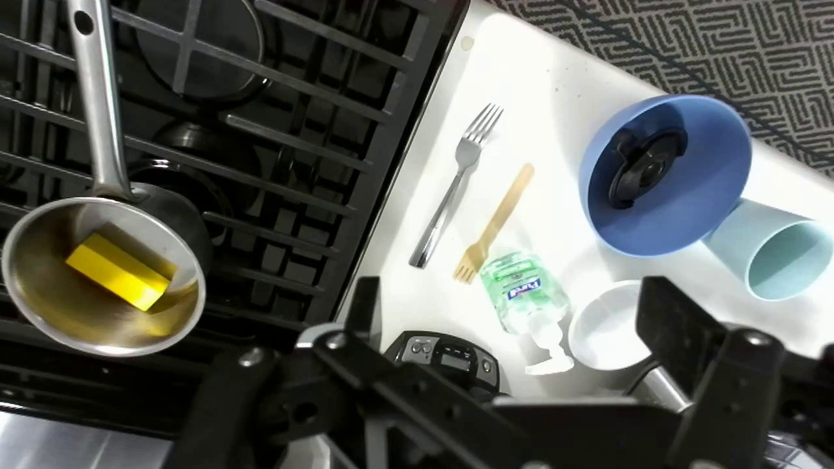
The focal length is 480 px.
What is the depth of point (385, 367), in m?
0.099
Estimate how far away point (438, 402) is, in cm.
8.7
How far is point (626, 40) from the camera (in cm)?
142.1
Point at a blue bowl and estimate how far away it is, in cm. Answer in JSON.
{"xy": [700, 176], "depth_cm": 53.2}
